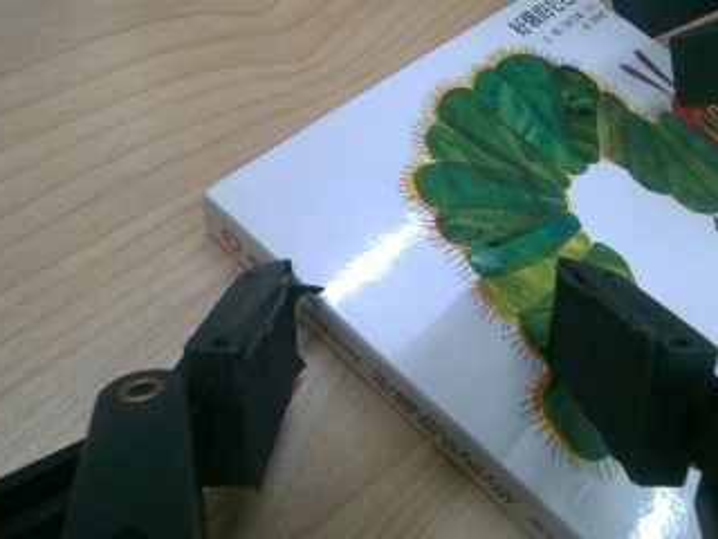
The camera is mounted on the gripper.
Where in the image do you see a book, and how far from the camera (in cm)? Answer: (380,189), 10.8 centimeters
